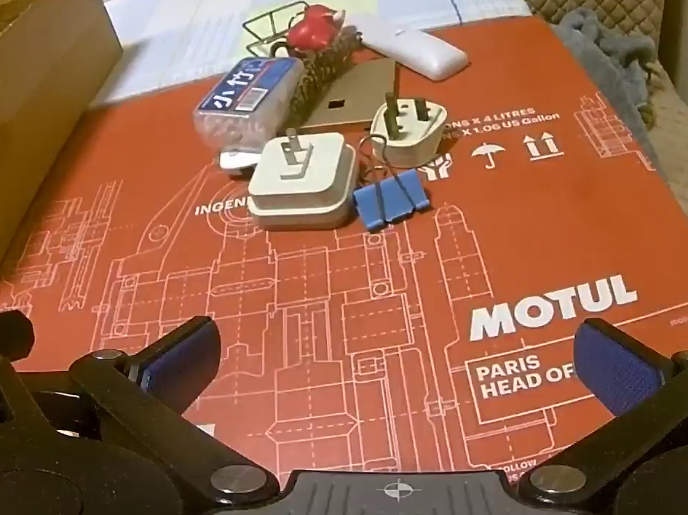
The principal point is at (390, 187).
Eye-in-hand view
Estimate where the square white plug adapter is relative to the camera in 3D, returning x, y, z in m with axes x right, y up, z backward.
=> -0.056, 0.007, -0.321
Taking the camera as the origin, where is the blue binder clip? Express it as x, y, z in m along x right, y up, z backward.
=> -0.003, -0.004, -0.326
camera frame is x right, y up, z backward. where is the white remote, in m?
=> 0.017, 0.114, -0.438
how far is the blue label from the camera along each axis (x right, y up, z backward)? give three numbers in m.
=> -0.101, 0.060, -0.361
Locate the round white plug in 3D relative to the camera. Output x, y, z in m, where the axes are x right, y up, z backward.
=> 0.007, 0.041, -0.357
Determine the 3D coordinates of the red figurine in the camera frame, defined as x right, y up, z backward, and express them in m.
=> -0.072, 0.141, -0.449
